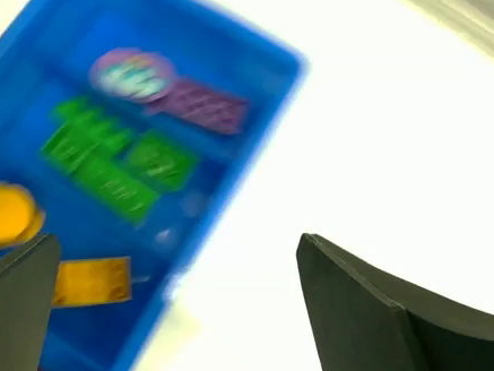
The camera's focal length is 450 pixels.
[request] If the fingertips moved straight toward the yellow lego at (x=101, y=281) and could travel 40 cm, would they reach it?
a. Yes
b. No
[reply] a. Yes
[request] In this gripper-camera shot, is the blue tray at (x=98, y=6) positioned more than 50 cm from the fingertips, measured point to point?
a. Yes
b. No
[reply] b. No
